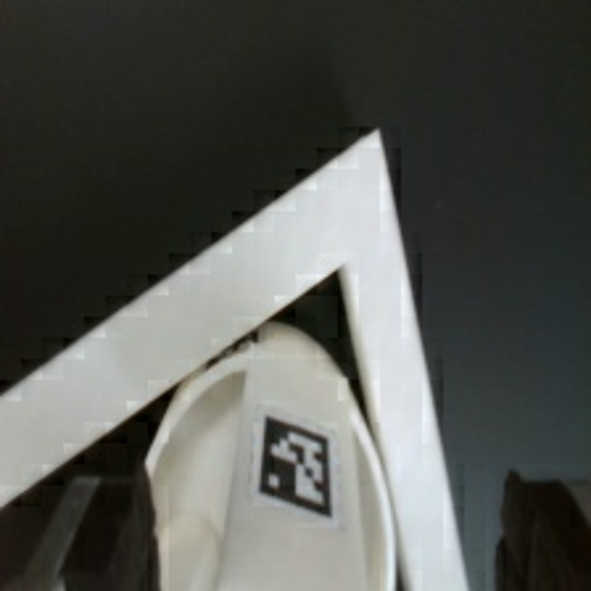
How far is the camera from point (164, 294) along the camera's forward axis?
14.3 cm

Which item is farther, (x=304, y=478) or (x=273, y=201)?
(x=273, y=201)

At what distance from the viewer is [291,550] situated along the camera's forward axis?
0.332ft

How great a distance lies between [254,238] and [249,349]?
22mm

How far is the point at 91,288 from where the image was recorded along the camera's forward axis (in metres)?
0.171

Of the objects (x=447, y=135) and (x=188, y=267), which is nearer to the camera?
(x=188, y=267)

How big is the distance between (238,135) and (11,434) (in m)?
0.101

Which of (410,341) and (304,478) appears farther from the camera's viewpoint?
(410,341)

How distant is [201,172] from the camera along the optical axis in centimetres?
17.0

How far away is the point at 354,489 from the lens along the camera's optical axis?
4.72 inches

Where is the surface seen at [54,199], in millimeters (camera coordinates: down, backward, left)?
(-21, -167, 98)

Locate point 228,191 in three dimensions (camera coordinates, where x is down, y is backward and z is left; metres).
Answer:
(-0.023, -0.171, 0.029)

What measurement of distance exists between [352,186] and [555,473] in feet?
0.421

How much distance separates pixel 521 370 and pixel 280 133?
121 millimetres

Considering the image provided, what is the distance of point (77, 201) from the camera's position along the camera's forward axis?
168mm

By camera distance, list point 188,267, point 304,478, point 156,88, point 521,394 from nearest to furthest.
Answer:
point 304,478, point 188,267, point 156,88, point 521,394

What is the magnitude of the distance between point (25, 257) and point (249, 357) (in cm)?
9.8

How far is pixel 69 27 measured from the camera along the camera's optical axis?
162 millimetres

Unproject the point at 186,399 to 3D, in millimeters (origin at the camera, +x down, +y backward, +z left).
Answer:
(22, -147, 40)

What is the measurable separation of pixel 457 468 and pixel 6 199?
20.0 cm

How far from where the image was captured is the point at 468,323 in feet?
0.600

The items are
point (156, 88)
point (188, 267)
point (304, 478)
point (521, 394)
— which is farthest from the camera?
point (521, 394)

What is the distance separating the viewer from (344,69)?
170 millimetres
